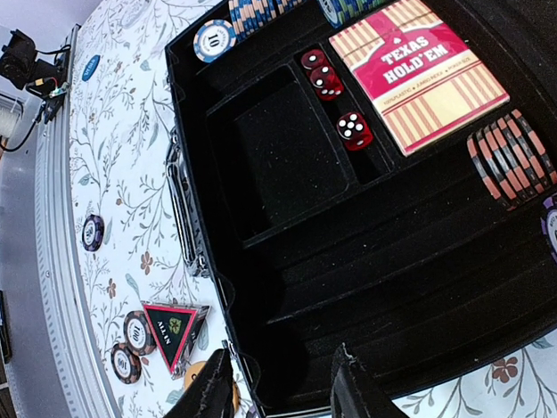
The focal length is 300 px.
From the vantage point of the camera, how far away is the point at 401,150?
5.35 inches

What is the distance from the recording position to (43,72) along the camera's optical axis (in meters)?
0.418

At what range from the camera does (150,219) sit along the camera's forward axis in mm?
245

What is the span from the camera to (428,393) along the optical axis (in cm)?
12.8

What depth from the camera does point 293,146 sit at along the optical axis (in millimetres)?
185

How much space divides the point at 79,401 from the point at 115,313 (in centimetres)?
16.5

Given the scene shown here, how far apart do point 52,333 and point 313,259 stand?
391 mm

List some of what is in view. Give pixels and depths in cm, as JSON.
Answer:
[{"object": "red triangle", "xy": [171, 326], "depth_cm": 20.1}]

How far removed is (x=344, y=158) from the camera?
0.154 m

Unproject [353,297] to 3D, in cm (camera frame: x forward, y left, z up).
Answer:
(14.0, -3.6, -4.3)

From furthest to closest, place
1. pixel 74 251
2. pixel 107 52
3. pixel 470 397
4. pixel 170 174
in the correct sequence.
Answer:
pixel 107 52 > pixel 74 251 > pixel 170 174 > pixel 470 397

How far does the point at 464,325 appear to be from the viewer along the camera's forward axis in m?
0.119

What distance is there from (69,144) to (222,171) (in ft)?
1.108

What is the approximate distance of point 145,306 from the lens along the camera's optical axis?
0.217 meters

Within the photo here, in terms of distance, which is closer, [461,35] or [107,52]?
[461,35]

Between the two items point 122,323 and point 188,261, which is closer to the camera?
point 188,261

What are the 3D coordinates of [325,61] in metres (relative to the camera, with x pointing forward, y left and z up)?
(0.169, -0.029, 0.090)

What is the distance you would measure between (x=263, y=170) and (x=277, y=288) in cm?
7.4
